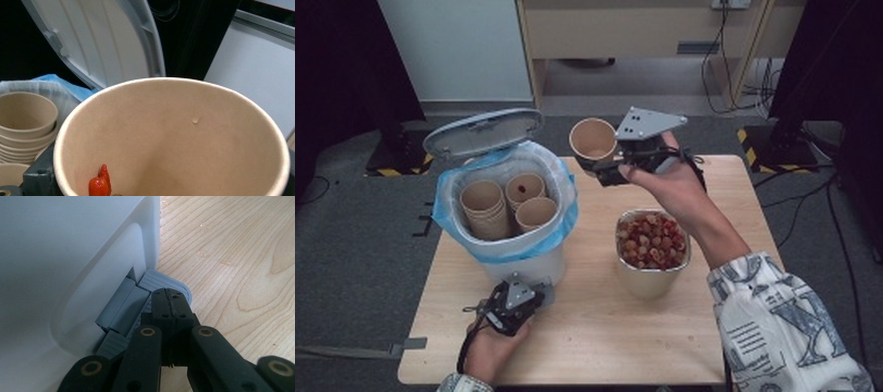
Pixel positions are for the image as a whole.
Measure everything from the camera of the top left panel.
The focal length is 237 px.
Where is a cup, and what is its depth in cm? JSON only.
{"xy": [173, 162], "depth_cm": 13.9}
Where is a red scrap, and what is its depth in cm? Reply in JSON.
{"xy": [99, 189], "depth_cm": 9.5}
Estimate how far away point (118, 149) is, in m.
0.119
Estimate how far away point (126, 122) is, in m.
0.113
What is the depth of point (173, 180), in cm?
14.7
